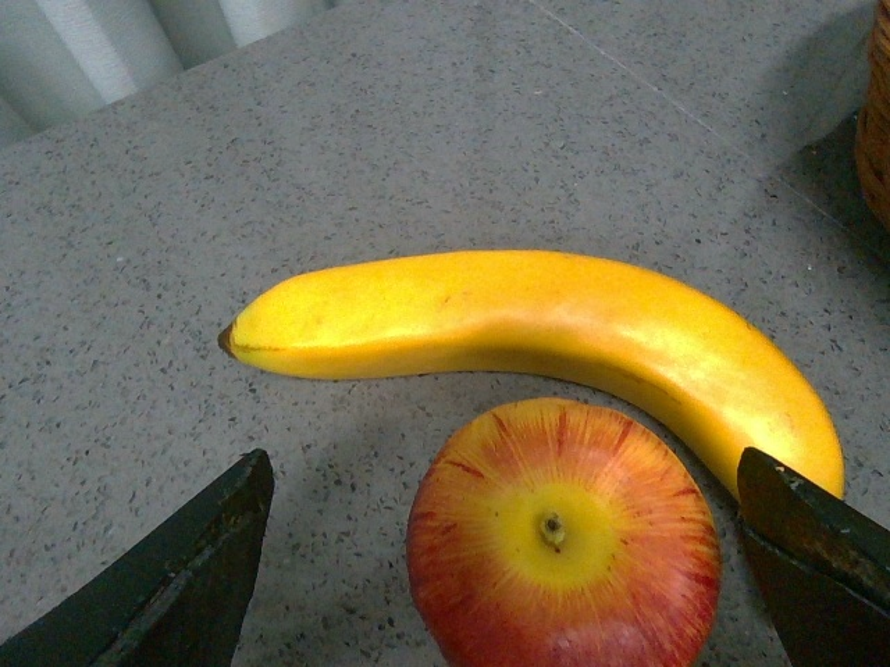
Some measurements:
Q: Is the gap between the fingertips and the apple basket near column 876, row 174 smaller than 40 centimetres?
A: Yes
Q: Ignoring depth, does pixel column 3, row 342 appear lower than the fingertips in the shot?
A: No
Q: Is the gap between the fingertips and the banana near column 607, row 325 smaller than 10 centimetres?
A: Yes
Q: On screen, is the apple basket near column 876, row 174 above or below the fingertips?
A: Above
